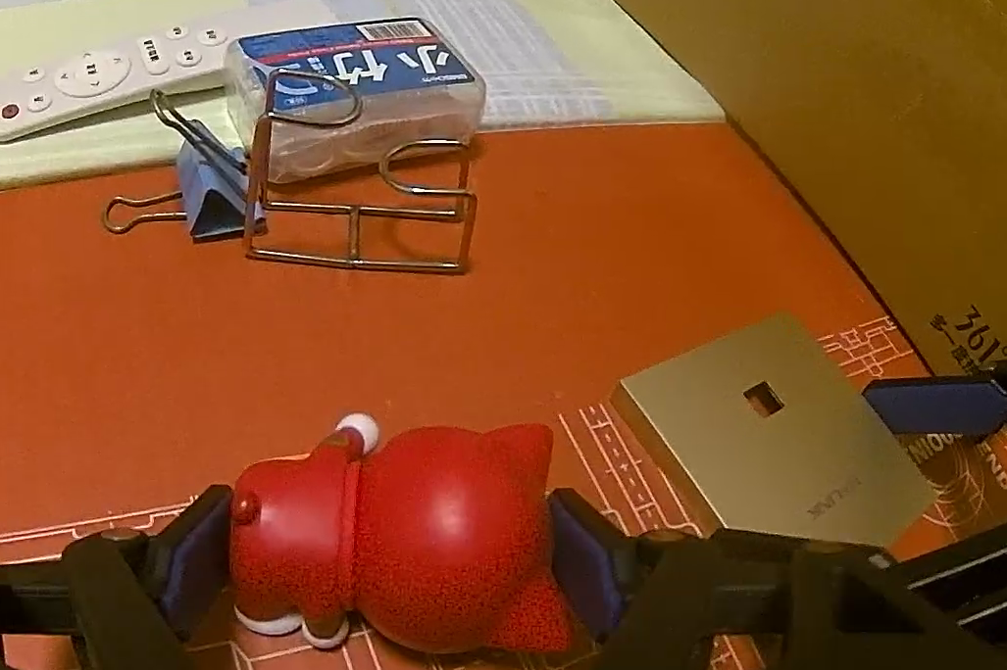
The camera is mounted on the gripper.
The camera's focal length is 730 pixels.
Toward the red toy, the white remote must move in the image in this vertical direction: down.
In the image, the white remote is, relative to the red toy, on the left.
Pushing the red toy to the white remote moves it, in depth from the camera, farther
